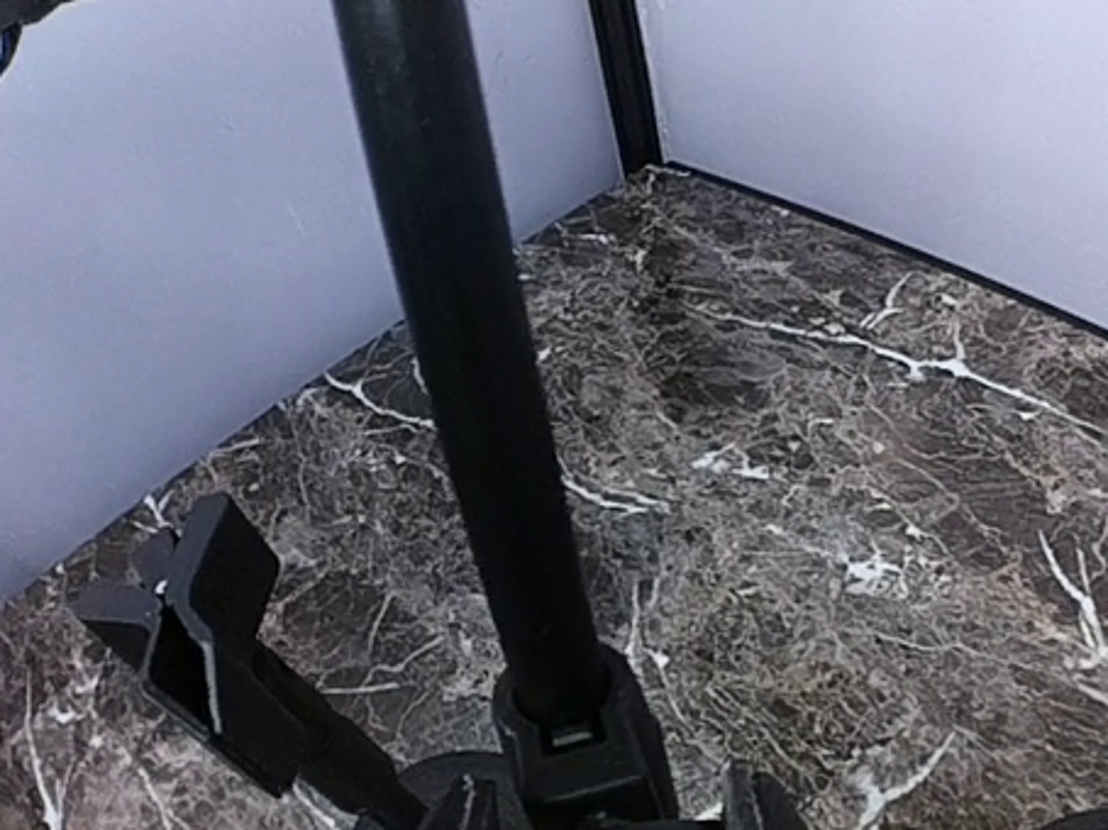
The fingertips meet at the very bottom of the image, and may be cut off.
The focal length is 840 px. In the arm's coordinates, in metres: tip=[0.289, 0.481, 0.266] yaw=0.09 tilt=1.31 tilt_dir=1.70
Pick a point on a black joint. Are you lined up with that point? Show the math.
Black joint: at (577, 757)
Spot straight below the gripper: (610, 812)
Gap right in the picture ≈ -0.004 m
Gap up in the picture ≈ 0.005 m
Picture right, in the arm's axes = (cos(yaw), sin(yaw)) = (cos(0.09), sin(0.09)) = (0.996, 0.090)
Picture up, in the arm's axes = (-sin(yaw), cos(yaw)) = (-0.090, 0.996)
Move = gap right · picture right + gap up · picture up = -0.004 · (0.996, 0.090) + 0.005 · (-0.090, 0.996) = (-0.004, 0.005) m
New position = tip + move = (0.289, 0.481) + (-0.004, 0.005) = (0.285, 0.486) m
Length of the move = √((-0.004)² + 0.005²) = 0.006 m
Lined up (within 0.02 m)? 0.006 < 0.02, so yes
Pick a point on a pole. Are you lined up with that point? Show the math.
Pole: at (462, 289)
Spot straight below the gripper: (610, 812)
Gap right in the picture ≈ -0.005 m
Gap up in the picture ≈ 0.026 m
Picture right, in the arm's axes = (cos(yaw), sin(yaw)) = (cos(0.09), sin(0.09)) = (0.996, 0.090)
Picture up, in the arm's axes = (-sin(yaw), cos(yaw)) = (-0.090, 0.996)
Move = gap right · picture right + gap up · picture up = -0.005 · (0.996, 0.090) + 0.026 · (-0.090, 0.996) = (-0.007, 0.025) m
New position = tip + move = (0.289, 0.481) + (-0.007, 0.025) = (0.282, 0.506) m
Length of the move = √((-0.007)² + 0.025²) = 0.026 m
Lined up (within 0.02 m)? 0.026 ≥ 0.02, so no
